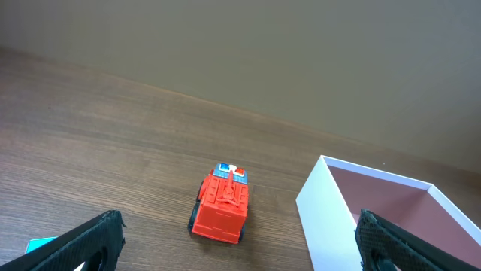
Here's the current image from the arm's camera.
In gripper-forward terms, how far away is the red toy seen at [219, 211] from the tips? 4.6 in
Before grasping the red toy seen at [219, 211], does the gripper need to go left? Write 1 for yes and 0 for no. 1
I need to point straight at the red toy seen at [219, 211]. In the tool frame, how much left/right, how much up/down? left: 0.8 in, then down: 4.1 in
